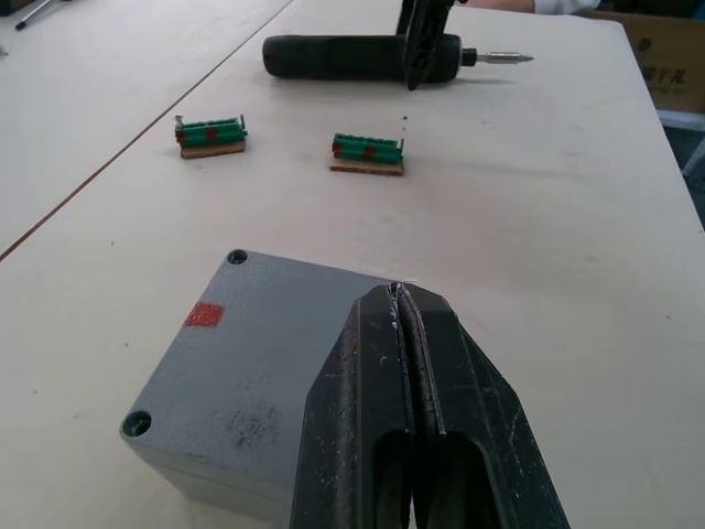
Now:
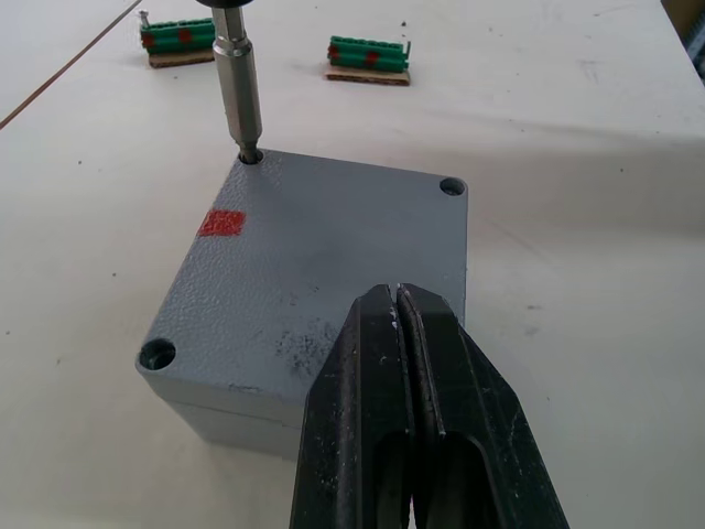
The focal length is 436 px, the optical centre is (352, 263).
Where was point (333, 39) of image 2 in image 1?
[336, 136]
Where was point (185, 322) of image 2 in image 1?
[163, 398]
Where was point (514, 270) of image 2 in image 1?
hidden
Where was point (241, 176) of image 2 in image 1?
[226, 275]
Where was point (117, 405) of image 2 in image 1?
[115, 460]
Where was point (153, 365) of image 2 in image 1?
[134, 432]
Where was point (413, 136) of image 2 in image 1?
[400, 224]
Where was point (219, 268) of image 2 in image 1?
[196, 354]
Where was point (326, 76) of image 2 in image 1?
[329, 168]
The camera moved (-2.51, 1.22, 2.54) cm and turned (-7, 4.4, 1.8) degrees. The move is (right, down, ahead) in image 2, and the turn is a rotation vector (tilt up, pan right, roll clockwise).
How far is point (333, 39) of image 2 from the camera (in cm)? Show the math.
Same point in image 1: (336, 136)
Lens distortion: small
With the camera's turn undone = (336, 136) rotated by (7, -4.4, -1.8) degrees = (296, 76)
Disparity in x = 296 − 333 = -37 px
Pixels from centre = 296 − 352 = -56 px
Depth = (focal length × move right − pixels from centre × move ahead) / disparity = (436 × (-2.51) − (-56) × 2.54) / (-37) = (-1094.36 − (-142.24)) / (-37) = -952.12 / (-37) = 25.7 cm
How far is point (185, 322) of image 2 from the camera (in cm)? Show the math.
Same point in image 1: (163, 398)
Lens distortion: small
With the camera's turn undone = (163, 398) rotated by (7, -4.4, -1.8) degrees = (132, 352)
Disparity in x = 132 − 185 = -53 px
Pixels from centre = 132 − 352 = -220 px
Depth = (focal length × move right − pixels from centre × move ahead) / disparity = (436 × (-2.51) − (-220) × 2.54) / (-53) = (-1094.36 − (-558.8)) / (-53) = -535.56 / (-53) = 10.1 cm
